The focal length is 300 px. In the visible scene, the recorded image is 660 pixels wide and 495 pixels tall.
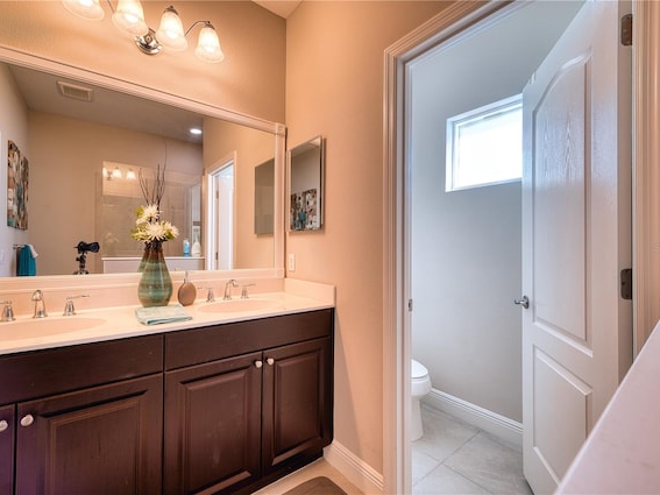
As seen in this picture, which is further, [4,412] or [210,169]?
[210,169]

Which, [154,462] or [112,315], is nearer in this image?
[154,462]

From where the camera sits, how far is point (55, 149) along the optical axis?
1.39 m

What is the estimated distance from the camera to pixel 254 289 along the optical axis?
6.39 feet

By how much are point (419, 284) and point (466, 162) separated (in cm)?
100

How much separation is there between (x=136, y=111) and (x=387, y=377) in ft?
6.04

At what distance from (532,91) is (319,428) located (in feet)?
6.73

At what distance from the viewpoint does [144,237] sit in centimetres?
150

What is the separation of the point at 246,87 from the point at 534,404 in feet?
7.72

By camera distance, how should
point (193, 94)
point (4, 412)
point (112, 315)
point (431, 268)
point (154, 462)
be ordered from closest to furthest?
point (4, 412) → point (154, 462) → point (112, 315) → point (193, 94) → point (431, 268)

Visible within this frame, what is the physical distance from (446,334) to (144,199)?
218 cm

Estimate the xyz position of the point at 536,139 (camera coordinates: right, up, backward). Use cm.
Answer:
(99, 52, -148)

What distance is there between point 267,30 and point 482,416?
2.92m

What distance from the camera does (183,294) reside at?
1.61 metres

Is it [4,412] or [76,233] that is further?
[76,233]

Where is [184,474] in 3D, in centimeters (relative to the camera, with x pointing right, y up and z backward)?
(-59, -92, -121)

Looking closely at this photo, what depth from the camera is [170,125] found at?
1.69 m

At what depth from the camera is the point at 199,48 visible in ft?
5.35

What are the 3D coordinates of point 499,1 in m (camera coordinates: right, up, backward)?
(0.59, 0.86, -1.08)

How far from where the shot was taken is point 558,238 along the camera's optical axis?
1278 mm

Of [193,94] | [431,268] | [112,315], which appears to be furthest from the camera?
[431,268]

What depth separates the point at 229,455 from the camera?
52.3 inches

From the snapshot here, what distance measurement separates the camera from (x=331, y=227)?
1713 millimetres
